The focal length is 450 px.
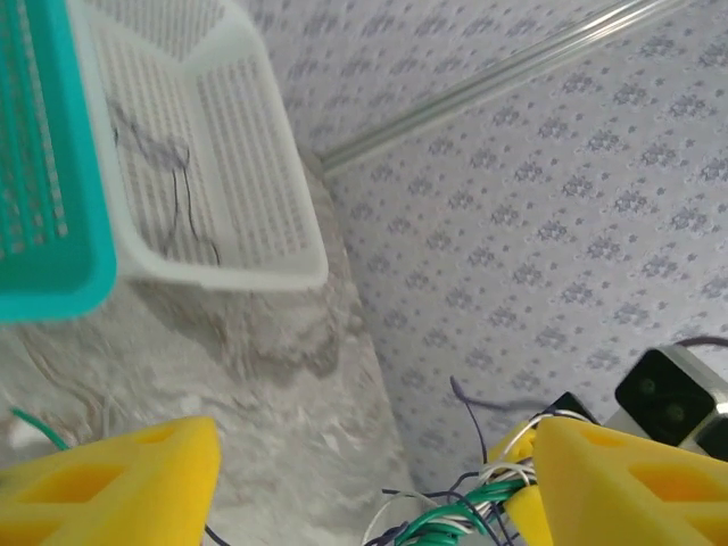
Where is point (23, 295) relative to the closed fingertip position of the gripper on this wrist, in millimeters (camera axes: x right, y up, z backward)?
(-153, 26, -100)

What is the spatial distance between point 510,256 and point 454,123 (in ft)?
0.921

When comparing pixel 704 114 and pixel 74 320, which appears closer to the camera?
pixel 74 320

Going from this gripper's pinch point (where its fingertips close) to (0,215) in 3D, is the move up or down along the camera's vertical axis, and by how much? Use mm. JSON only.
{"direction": "up", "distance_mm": 67}

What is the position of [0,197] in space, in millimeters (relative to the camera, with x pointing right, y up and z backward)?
(-206, 43, -246)

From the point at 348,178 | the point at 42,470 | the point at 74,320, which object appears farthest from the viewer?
the point at 348,178

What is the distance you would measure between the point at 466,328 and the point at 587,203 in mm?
300

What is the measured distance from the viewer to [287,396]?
522 millimetres

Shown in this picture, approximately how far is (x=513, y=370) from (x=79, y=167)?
2.347 feet

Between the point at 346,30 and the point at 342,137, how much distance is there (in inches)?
11.13

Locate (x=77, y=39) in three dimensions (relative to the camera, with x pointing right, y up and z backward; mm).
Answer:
(-181, 145, -273)

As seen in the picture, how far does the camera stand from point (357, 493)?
23.15 inches

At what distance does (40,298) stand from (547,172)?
0.774 metres

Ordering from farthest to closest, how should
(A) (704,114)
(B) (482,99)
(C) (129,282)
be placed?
(B) (482,99) > (A) (704,114) > (C) (129,282)

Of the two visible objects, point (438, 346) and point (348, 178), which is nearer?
point (438, 346)

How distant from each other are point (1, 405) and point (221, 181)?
318 millimetres

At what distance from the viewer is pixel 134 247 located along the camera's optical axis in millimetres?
259

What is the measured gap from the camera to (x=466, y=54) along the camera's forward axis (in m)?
0.755

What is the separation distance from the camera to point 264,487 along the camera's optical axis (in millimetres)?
435

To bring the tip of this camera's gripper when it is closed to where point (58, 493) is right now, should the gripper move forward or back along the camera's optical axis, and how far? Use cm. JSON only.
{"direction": "back", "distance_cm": 2.5}

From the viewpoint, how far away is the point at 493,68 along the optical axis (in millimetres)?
806

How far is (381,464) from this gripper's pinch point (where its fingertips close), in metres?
0.639

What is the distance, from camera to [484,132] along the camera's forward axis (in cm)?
83.7

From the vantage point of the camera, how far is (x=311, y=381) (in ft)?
1.904

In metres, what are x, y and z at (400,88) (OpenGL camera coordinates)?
(0.056, 0.331, -0.795)

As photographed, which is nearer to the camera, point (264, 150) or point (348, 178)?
point (264, 150)

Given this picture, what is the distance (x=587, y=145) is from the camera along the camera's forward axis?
30.22 inches
